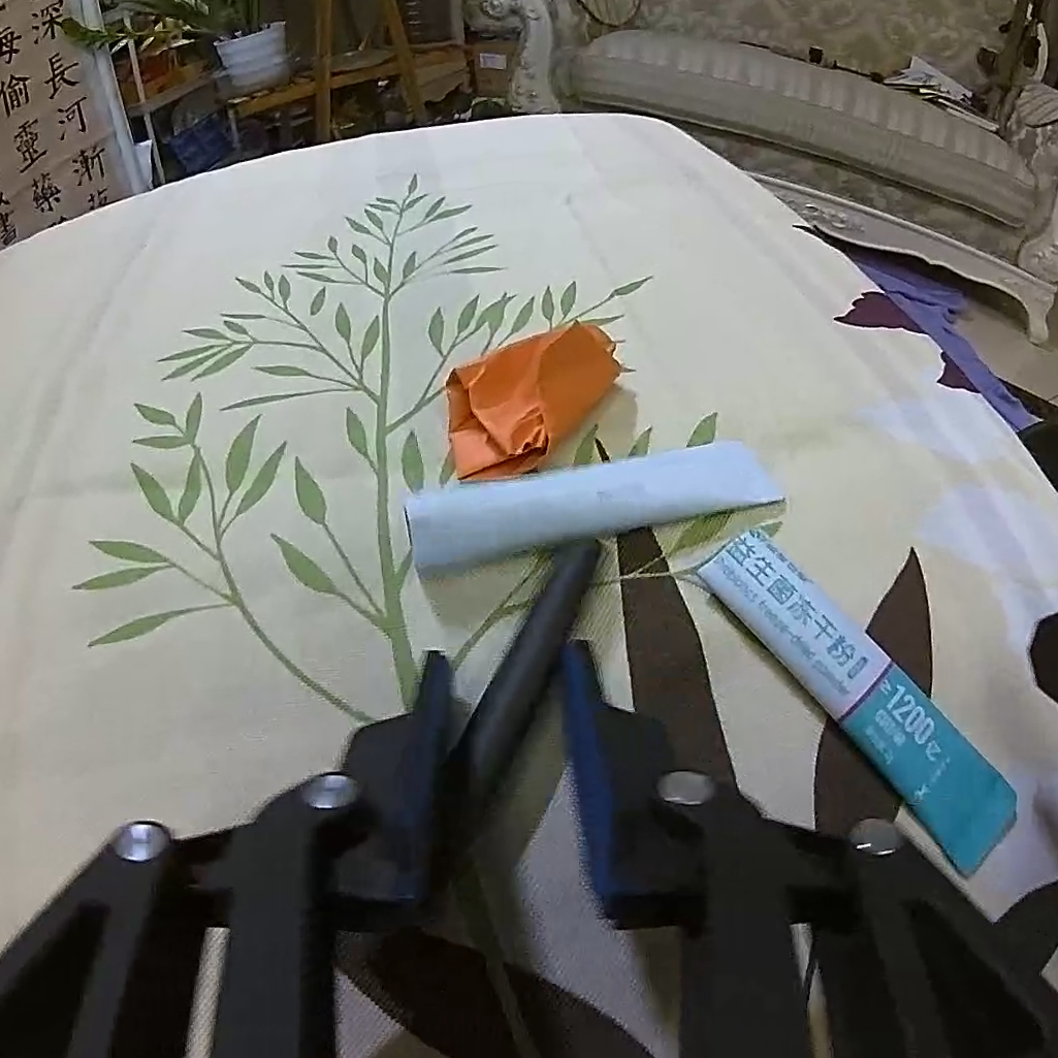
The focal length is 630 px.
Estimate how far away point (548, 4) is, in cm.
124.3
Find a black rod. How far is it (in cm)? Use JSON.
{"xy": [532, 642], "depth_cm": 12.7}
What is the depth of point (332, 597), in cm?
14.2
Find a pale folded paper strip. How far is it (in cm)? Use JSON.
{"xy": [591, 506], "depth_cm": 14.6}
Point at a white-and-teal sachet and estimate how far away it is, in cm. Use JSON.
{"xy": [858, 682], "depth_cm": 11.4}
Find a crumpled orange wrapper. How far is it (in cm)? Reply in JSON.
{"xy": [526, 406], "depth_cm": 16.0}
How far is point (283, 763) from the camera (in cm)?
11.7
